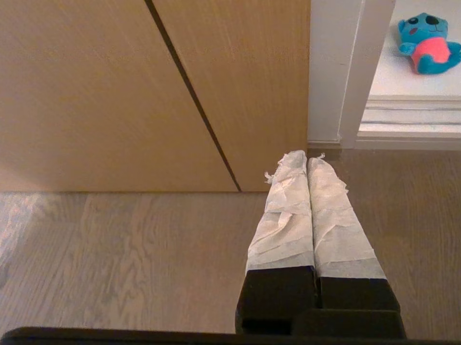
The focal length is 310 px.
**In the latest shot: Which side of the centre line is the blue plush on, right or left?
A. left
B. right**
B

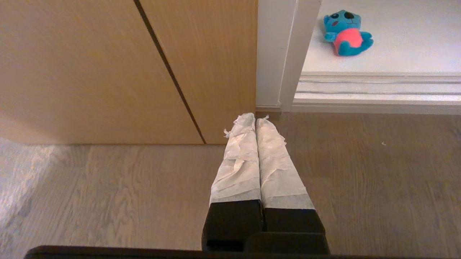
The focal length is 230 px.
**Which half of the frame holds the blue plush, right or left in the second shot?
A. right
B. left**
A

